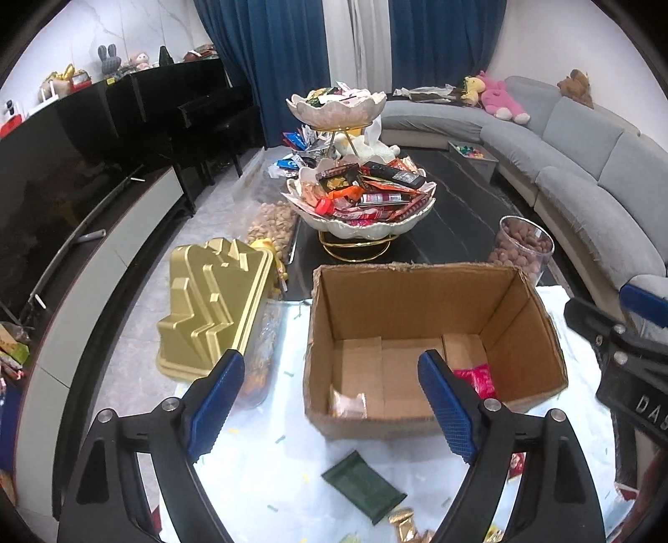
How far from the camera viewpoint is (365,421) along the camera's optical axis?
0.159 metres

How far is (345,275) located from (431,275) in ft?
0.294

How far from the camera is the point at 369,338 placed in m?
0.351

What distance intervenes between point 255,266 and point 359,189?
0.223 meters

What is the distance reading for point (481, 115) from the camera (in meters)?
1.371

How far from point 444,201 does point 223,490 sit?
0.743 meters

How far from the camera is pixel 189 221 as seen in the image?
146.9 cm

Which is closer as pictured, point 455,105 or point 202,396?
point 202,396

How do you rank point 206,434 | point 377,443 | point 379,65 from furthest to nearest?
point 379,65 > point 377,443 > point 206,434

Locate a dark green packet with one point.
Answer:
[363,487]

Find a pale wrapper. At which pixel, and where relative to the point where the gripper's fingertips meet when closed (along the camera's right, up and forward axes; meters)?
(349, 403), offset (0.023, -0.114, 0.164)

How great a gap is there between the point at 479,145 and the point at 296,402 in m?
1.914

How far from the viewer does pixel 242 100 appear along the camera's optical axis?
1.738m

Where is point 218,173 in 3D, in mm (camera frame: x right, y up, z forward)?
(-979, 964, 1948)

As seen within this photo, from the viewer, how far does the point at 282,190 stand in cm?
51.0

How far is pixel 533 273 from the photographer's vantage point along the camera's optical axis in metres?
0.288

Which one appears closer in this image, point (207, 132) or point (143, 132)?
point (143, 132)

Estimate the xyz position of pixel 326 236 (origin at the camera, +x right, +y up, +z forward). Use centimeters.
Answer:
(-0.9, 9.2, 49.4)

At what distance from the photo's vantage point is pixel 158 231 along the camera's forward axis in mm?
1183
